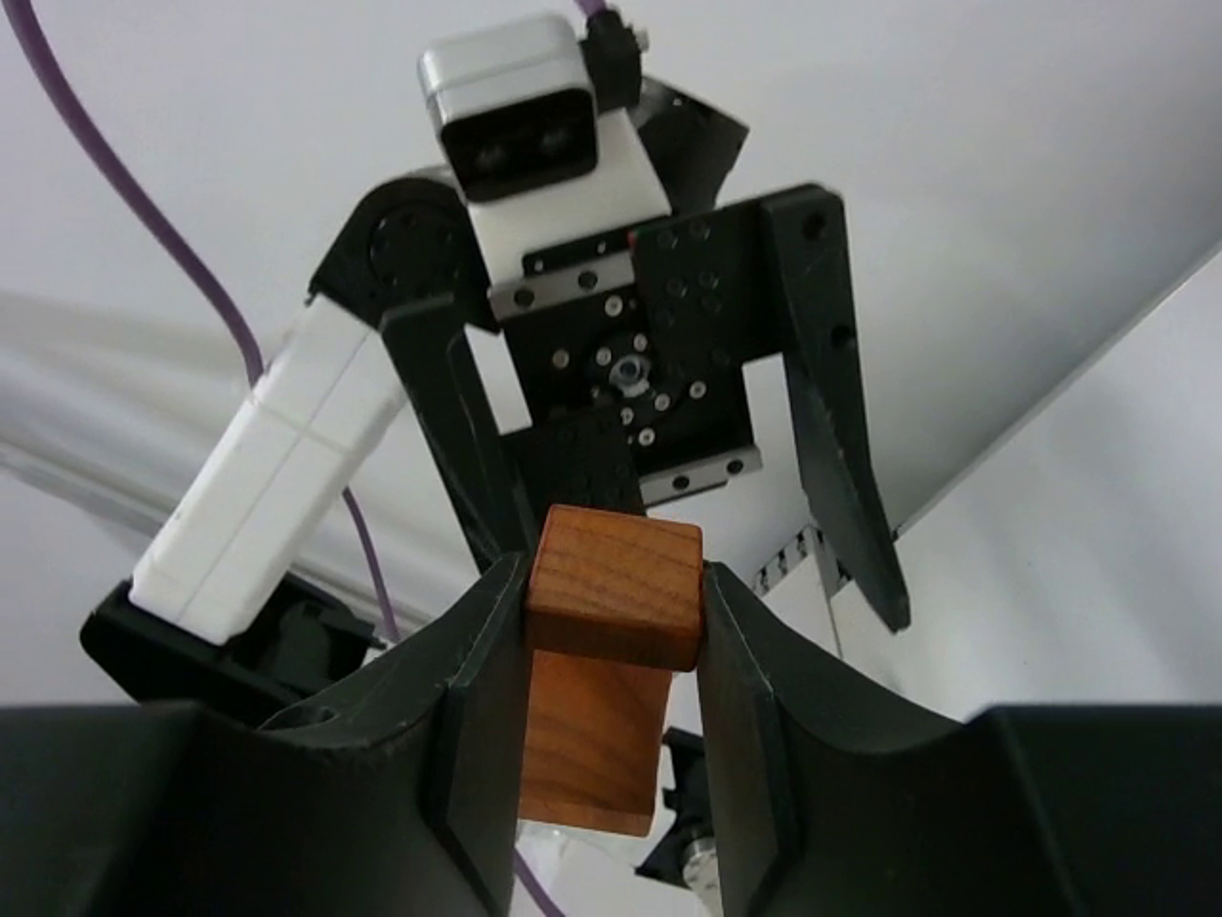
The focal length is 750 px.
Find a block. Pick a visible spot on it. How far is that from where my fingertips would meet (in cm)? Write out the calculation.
Where the fingertips would meet: at (610, 577), depth: about 14.9 cm
Block: at (613, 593), depth: about 12.6 cm
Ahead = object depth - fingertip depth = 12.6 - 14.9 = -2.3 cm
Right of the fingertips: about 0.1 cm
Down from the fingertips: about -0.1 cm
Distance = sqrt(ahead^2 + right^2 + down^2) = sqrt((-2.3)^2 + 0.1^2 + (-0.1)^2) = 2.3 cm
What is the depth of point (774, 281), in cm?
22.1
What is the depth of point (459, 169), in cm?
20.3
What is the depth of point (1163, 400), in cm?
46.8
